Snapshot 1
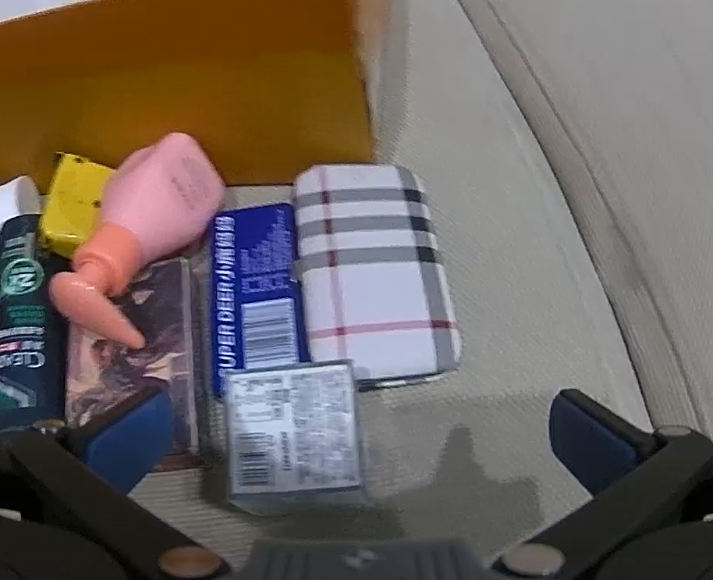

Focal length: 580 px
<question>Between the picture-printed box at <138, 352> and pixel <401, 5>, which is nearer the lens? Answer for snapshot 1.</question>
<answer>The picture-printed box at <138, 352></answer>
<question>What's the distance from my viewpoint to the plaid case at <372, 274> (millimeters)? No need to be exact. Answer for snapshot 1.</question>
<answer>233 millimeters</answer>
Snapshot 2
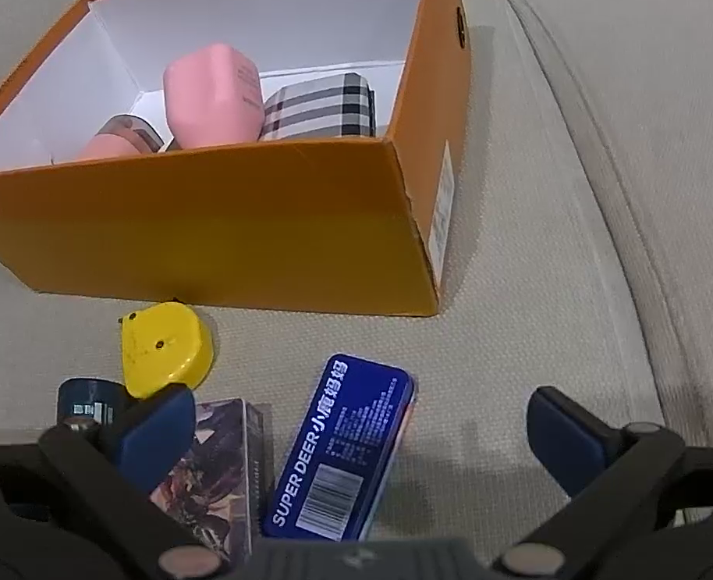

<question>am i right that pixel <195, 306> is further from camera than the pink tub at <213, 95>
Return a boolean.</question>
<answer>True</answer>
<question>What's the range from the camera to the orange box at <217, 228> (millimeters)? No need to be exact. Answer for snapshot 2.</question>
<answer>251 millimeters</answer>
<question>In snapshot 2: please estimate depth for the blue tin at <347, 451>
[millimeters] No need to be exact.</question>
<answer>244 millimeters</answer>
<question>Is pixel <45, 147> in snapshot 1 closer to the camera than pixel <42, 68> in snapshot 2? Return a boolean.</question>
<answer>True</answer>
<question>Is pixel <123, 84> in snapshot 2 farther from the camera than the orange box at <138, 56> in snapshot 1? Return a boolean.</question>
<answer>True</answer>
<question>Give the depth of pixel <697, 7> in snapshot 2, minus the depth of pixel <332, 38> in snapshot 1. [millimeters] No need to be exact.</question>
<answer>174 millimeters</answer>
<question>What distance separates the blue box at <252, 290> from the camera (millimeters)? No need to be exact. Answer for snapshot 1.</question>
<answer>243 millimeters</answer>
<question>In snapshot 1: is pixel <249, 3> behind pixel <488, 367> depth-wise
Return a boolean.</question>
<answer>False</answer>
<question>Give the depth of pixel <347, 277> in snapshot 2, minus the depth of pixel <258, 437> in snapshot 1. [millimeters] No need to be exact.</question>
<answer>85 millimeters</answer>
